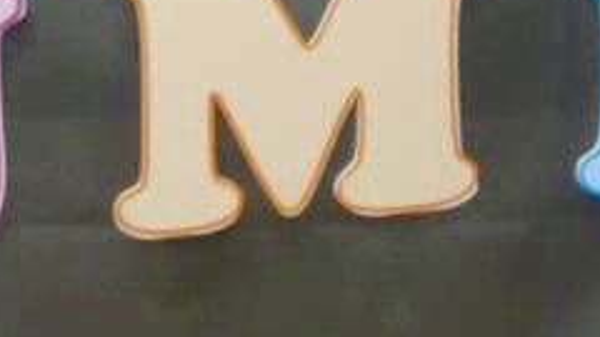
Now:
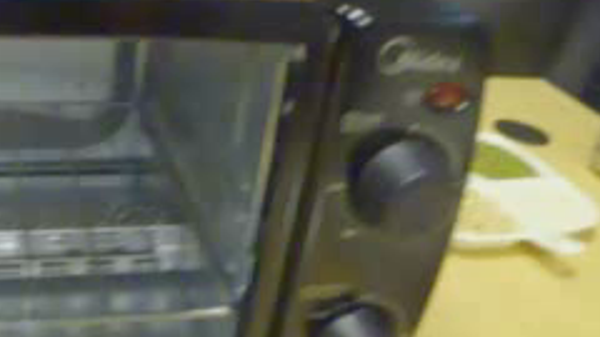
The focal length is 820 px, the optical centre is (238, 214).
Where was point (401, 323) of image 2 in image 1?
out of view
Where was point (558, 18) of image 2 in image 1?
out of view
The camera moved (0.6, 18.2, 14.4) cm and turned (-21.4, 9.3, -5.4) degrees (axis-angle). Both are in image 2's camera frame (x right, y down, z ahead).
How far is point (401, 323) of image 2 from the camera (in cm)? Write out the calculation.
Match in image 1: out of view, so can't triangulate
Depth by eye ≈ 27.1 cm
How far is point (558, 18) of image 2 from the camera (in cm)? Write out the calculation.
Match in image 1: out of view, so can't triangulate
Depth by eye ≈ 85.1 cm
